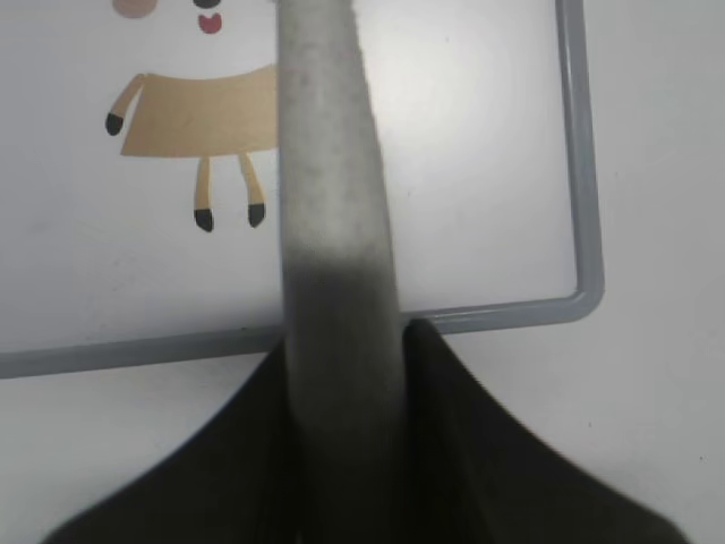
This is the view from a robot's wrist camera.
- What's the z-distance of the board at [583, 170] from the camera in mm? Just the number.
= 172
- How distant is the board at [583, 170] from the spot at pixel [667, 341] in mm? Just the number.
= 61
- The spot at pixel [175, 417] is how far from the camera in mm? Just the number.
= 185
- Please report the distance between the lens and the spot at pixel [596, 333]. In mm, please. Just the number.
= 179
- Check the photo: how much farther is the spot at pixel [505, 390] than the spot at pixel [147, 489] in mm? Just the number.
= 117
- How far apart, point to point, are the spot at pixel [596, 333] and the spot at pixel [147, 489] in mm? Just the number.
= 151
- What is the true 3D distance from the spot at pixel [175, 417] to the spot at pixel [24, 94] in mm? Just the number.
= 112
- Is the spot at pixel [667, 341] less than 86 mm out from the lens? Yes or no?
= No.
